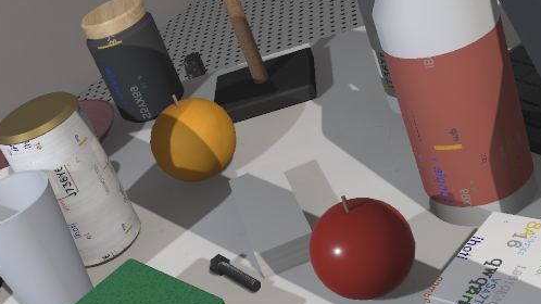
**Which is closer: the bolt @ 233,273, the box @ 529,285?**
the box

**How far off is point 507,87 from whoever took this picture in millimetres?**
513 millimeters

**which one closer to camera, point 183,93 or point 70,291?**
point 70,291

**Relative to the camera, is point 514,40 nearer than point 180,257? Return a boolean.**
false

**what's the real distance the bolt @ 233,273 to the box @ 529,285
Measure in millimetres.**
196 millimeters

**Where along the depth axis is point 63,198, counting from the camera in millimetres?**
615 millimeters

**What's the camera's distance to point 394,169 in millimetres?**
629 millimeters

